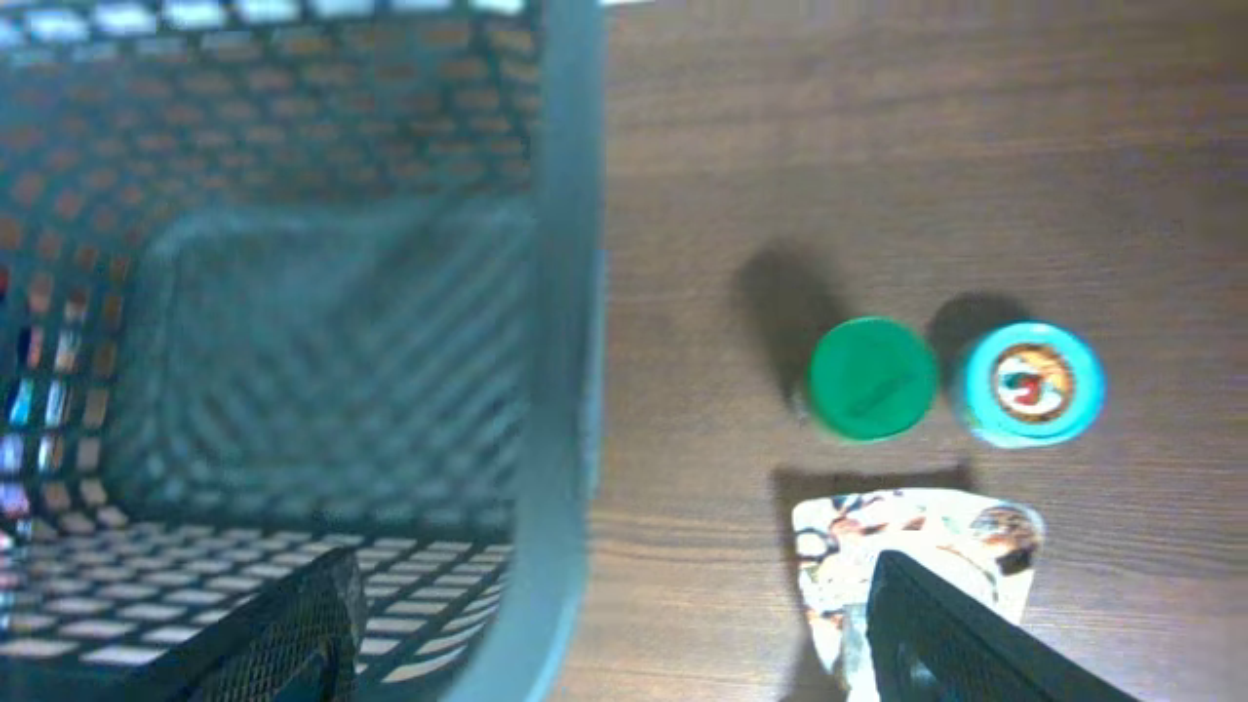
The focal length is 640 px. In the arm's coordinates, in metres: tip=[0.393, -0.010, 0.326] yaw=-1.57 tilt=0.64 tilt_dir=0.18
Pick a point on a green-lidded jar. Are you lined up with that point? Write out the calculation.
Green-lidded jar: pixel (872, 377)
Spot straight below the gripper: (687, 503)
Gap right in the image ≈ 0.102 m
Gap up in the image ≈ 0.069 m
Image right, in the arm's axes = (cos(yaw), sin(yaw)) = (cos(-1.57), sin(-1.57)) = (0.001, -1.000)
Image up, in the arm's axes = (-sin(yaw), cos(yaw)) = (1.000, 0.001)
Move = gap right × image right + gap up × image up = 0.102 × (0.001, -1.000) + 0.069 × (1.000, 0.001) = (0.069, -0.102) m
New position = tip + move = (0.393, -0.010) + (0.069, -0.102) = (0.462, -0.112) m
Distance to move = √(0.069² + (-0.102)²) = 0.123 m
Lined up (within 0.02 m)? 0.123 ≥ 0.02, so no
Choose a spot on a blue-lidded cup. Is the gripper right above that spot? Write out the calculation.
Blue-lidded cup: pixel (1034, 383)
Spot straight below the gripper: (687, 503)
Gap right in the image ≈ 0.207 m
Gap up in the image ≈ 0.071 m
Image right, in the arm's axes = (cos(yaw), sin(yaw)) = (cos(-1.57), sin(-1.57)) = (0.001, -1.000)
Image up, in the arm's axes = (-sin(yaw), cos(yaw)) = (1.000, 0.001)
Move = gap right × image right + gap up × image up = 0.207 × (0.001, -1.000) + 0.071 × (1.000, 0.001) = (0.071, -0.207) m
New position = tip + move = (0.393, -0.010) + (0.071, -0.207) = (0.464, -0.217) m
Distance to move = √(0.071² + (-0.207)²) = 0.219 m
Lined up (within 0.02 m)? 0.219 ≥ 0.02, so no
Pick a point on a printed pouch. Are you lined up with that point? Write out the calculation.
Printed pouch: pixel (929, 523)
Spot straight below the gripper: (687, 503)
Gap right in the image ≈ 0.147 m
Gap up in the image ≈ -0.011 m
Image right, in the arm's axes = (cos(yaw), sin(yaw)) = (cos(-1.57), sin(-1.57)) = (0.001, -1.000)
Image up, in the arm's axes = (-sin(yaw), cos(yaw)) = (1.000, 0.001)
Move = gap right × image right + gap up × image up = 0.147 × (0.001, -1.000) + (-0.011) × (1.000, 0.001) = (-0.011, -0.147) m
New position = tip + move = (0.393, -0.010) + (-0.011, -0.147) = (0.382, -0.157) m
Distance to move = √((-0.011)² + (-0.147)²) = 0.147 m
Lined up (within 0.02 m)? 0.147 ≥ 0.02, so no
